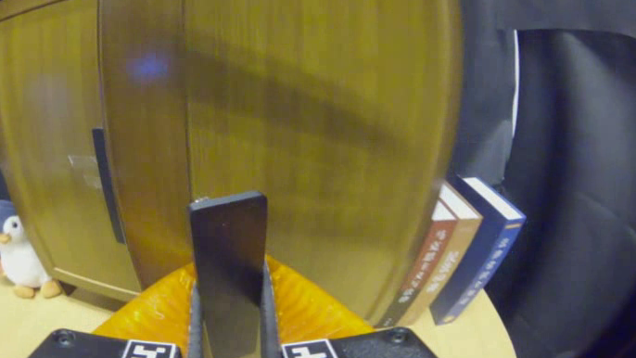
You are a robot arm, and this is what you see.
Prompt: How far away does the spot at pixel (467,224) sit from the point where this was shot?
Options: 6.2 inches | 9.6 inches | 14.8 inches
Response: 14.8 inches

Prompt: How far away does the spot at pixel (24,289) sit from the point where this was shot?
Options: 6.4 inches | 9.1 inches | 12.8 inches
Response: 12.8 inches

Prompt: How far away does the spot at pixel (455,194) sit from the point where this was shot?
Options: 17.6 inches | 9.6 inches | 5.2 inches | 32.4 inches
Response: 17.6 inches

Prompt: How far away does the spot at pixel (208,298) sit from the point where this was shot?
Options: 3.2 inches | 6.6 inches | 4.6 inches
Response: 4.6 inches

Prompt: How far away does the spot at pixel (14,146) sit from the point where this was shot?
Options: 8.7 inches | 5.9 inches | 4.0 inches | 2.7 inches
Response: 8.7 inches

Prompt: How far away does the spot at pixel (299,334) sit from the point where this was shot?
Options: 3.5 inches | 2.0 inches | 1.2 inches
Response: 3.5 inches

